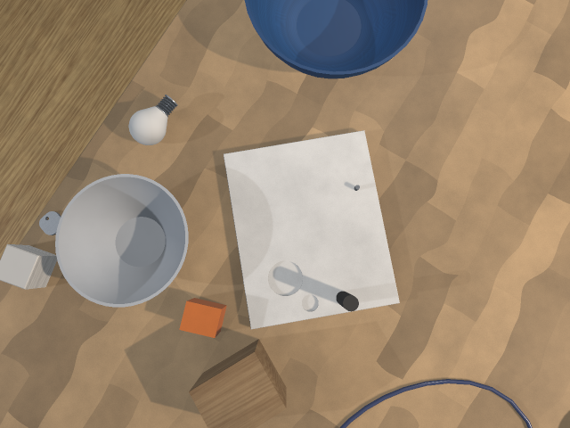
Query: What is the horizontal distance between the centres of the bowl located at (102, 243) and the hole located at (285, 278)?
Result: 15.7 cm.
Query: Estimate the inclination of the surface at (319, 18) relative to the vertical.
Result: 90 deg.
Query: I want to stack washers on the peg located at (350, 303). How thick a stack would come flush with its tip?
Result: 4.8 cm.
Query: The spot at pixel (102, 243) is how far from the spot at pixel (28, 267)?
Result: 6.9 cm.
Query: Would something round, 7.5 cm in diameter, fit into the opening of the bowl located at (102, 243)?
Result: Yes.
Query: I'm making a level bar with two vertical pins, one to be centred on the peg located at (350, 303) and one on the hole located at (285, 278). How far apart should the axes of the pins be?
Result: 6.2 cm.
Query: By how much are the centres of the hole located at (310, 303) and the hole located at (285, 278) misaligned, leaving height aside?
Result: 3.5 cm.
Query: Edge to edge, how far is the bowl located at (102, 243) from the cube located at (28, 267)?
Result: 3.0 cm.
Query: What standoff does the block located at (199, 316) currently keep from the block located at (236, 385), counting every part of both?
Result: 2.6 cm.
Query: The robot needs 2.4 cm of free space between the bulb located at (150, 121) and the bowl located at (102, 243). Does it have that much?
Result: Yes.
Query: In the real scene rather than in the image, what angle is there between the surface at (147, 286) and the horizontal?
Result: 55 deg.
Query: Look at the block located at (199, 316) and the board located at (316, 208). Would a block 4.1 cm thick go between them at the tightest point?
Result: No.
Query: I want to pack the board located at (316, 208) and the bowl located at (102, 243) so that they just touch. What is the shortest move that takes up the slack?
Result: 5.3 cm.
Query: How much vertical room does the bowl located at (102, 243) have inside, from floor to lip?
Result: 4.6 cm.
